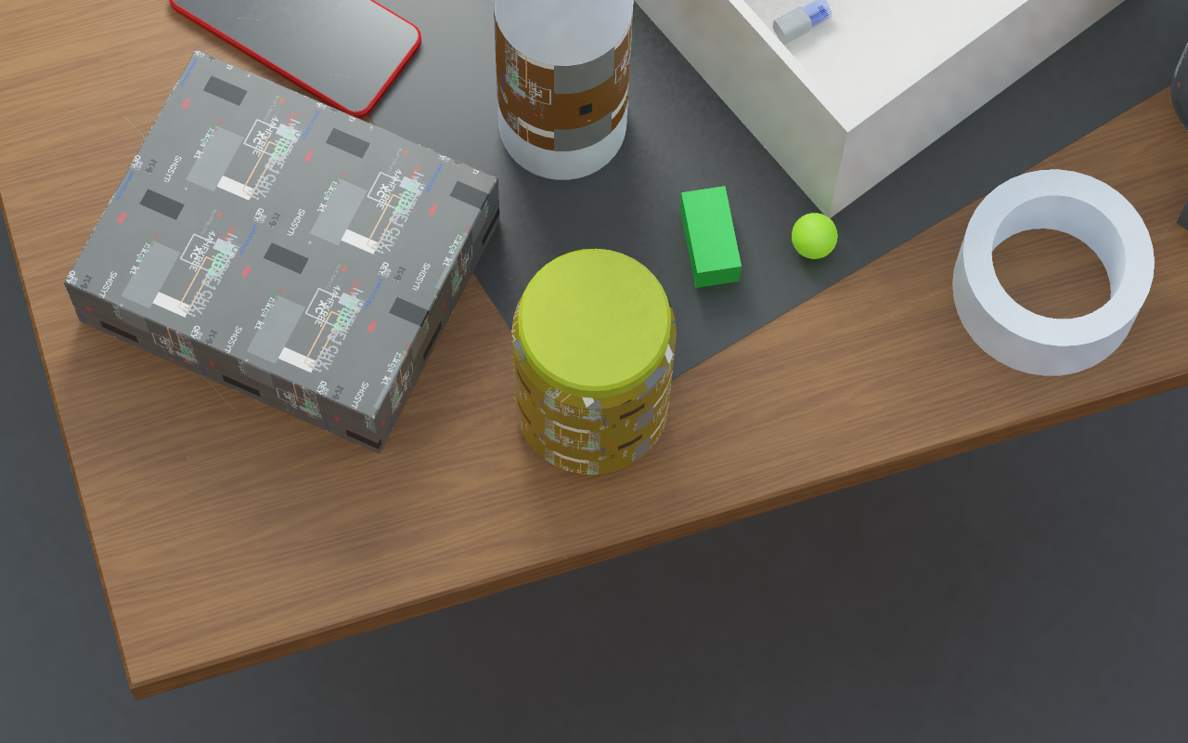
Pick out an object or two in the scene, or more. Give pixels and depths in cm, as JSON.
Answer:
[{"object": "plug", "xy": [801, 20], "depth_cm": 174.7}, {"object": "jar", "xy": [593, 361], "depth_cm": 154.3}]

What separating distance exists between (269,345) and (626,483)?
0.708 feet

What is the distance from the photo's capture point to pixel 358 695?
7.489ft

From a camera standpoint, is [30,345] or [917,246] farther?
[30,345]

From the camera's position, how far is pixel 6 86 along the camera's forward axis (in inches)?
68.71

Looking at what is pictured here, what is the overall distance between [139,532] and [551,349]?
0.275 m

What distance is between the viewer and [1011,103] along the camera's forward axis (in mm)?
1749

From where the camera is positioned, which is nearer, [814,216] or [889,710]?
[814,216]

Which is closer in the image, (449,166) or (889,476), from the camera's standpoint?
(449,166)

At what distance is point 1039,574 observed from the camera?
232.4 cm

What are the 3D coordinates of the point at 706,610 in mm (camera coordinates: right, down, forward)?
(89, 188, 2310)

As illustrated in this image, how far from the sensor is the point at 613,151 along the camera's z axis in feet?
5.665

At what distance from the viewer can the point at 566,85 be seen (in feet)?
5.283

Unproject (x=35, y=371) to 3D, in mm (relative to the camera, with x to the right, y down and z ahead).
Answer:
(-451, 0, 2373)

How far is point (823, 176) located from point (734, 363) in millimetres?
118

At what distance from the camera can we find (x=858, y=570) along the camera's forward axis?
2323 millimetres

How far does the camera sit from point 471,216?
165.3cm

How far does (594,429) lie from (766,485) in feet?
0.424
